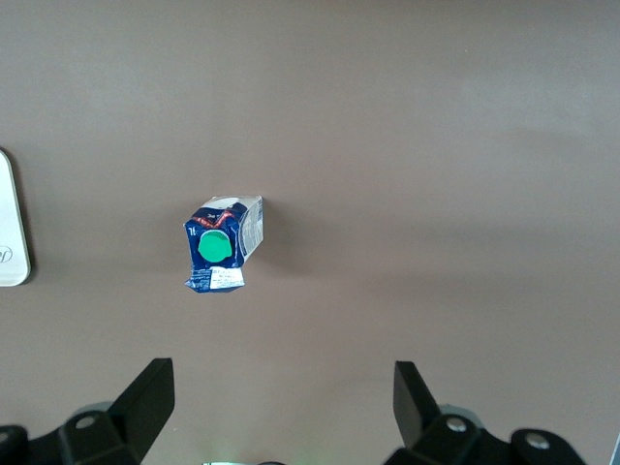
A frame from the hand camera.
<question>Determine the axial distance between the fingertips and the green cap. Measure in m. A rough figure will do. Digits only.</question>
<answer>0.23</answer>
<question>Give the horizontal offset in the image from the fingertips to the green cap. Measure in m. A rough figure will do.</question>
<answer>left 0.09</answer>
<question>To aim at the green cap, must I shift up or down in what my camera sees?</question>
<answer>up</answer>
